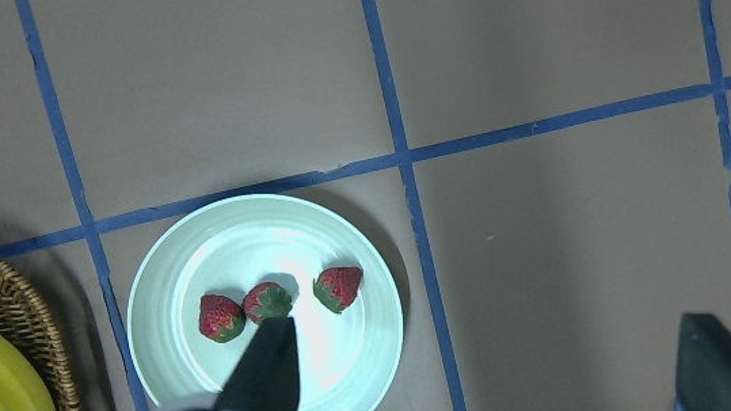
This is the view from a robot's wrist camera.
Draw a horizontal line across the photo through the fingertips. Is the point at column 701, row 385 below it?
Yes.
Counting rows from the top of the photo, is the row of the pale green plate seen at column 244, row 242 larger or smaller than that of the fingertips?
Smaller.
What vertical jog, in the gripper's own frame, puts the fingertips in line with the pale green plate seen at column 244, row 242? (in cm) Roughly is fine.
7 centimetres down.
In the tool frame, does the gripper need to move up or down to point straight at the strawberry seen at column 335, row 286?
Down.
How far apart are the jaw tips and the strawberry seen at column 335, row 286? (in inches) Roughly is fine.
About 12 inches.
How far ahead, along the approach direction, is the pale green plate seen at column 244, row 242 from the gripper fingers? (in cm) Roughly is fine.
About 29 centimetres.
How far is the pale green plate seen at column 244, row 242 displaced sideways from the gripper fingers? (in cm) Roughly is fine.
16 centimetres to the left.
